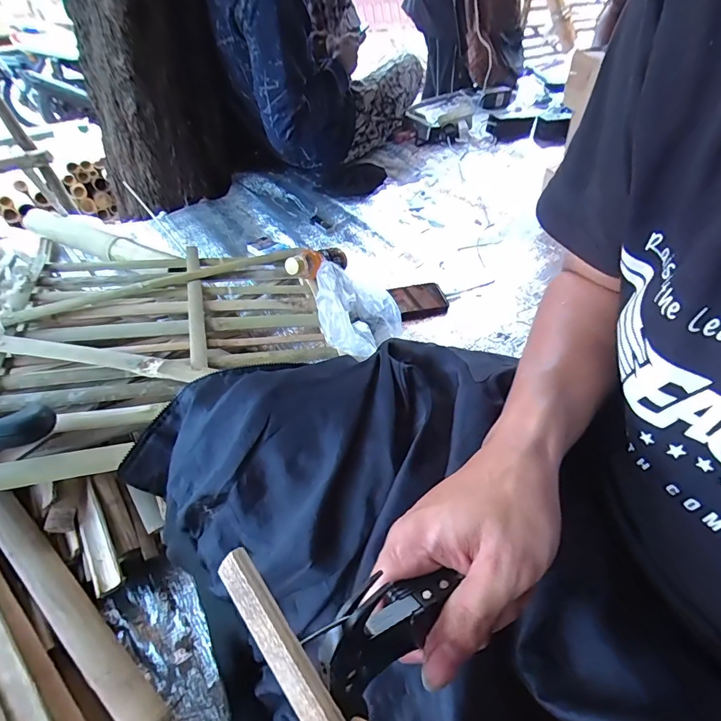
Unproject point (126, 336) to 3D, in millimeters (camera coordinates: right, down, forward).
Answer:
(-336, -34, 611)

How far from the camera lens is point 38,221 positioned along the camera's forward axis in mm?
962

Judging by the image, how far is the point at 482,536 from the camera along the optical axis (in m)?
0.203

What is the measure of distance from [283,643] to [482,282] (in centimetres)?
75.6

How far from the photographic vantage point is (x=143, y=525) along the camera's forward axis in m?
0.471

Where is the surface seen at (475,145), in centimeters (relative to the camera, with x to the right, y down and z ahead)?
(36.5, -68.3, 135.3)

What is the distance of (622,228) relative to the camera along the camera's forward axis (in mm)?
260

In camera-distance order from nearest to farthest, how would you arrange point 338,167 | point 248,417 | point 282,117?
point 248,417, point 282,117, point 338,167

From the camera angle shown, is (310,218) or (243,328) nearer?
(243,328)

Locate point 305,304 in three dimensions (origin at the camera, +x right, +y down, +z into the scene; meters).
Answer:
(-0.096, -0.098, 0.743)

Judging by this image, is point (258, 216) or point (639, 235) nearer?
point (639, 235)

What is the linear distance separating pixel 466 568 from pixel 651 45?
0.861 ft

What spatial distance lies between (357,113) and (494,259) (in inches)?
27.53

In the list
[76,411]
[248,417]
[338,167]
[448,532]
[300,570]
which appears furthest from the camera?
[338,167]

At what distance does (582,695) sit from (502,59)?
2.017m

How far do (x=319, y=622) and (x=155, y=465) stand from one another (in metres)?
0.252

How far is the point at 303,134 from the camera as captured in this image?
1044 mm

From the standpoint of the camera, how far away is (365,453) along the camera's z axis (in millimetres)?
363

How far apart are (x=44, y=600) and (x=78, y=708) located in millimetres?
100

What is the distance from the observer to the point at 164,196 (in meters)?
1.032

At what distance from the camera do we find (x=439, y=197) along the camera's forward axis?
1137 millimetres

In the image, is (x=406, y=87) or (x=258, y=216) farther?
(x=406, y=87)

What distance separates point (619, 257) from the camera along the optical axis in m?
0.276
